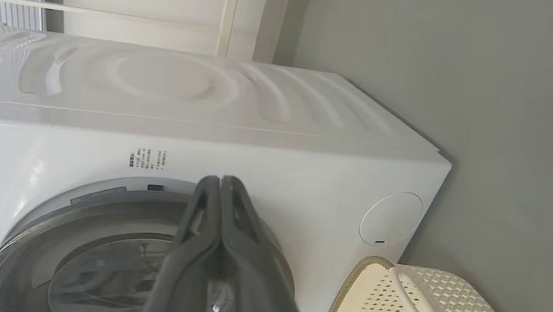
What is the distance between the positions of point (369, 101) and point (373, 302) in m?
0.408

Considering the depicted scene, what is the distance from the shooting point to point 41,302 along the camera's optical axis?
1.668 ft

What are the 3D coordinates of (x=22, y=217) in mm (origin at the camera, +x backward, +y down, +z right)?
(-450, 85, -347)

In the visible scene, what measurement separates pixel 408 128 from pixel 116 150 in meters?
0.523

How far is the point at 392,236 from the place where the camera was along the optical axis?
605 millimetres

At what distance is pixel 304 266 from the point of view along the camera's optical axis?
1.928 ft

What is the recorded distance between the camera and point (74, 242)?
47.7 cm

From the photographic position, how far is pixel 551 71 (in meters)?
0.524

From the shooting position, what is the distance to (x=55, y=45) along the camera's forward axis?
66.8 cm

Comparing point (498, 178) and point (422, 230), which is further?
point (422, 230)

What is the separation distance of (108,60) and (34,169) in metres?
0.309

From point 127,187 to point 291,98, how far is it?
1.215 feet

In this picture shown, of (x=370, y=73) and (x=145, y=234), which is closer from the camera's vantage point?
(x=145, y=234)

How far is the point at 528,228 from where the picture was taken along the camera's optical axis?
53.0cm

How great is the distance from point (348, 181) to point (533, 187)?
0.758ft

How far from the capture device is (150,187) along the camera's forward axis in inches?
18.74

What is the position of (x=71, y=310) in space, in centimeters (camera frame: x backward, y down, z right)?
(-54.5, 25.3, -33.1)

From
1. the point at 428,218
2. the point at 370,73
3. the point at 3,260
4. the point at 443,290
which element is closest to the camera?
the point at 3,260

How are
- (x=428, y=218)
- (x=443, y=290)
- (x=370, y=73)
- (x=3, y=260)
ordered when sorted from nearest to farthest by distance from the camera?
(x=3, y=260) < (x=443, y=290) < (x=428, y=218) < (x=370, y=73)

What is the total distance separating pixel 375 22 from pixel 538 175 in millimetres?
528

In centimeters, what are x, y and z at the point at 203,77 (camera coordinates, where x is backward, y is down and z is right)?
(-69.8, -15.3, -14.3)

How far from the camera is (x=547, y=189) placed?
20.21 inches

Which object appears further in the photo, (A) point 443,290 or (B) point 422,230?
(B) point 422,230
